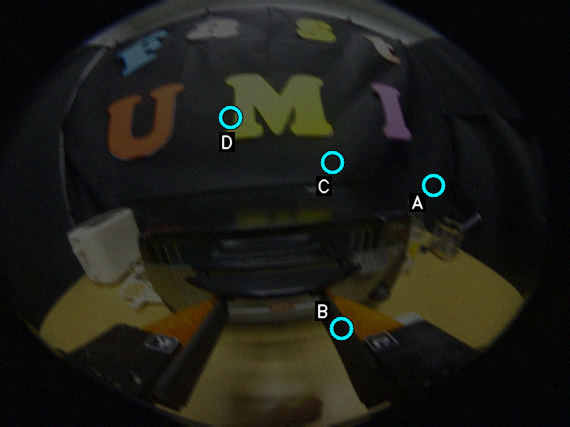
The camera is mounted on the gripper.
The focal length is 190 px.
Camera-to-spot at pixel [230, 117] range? 0.497 m
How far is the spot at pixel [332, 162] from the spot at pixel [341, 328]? 0.572 m
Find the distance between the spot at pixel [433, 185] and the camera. 0.690 m
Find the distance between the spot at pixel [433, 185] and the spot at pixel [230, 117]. 0.914 m
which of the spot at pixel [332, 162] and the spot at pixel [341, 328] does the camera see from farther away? The spot at pixel [332, 162]
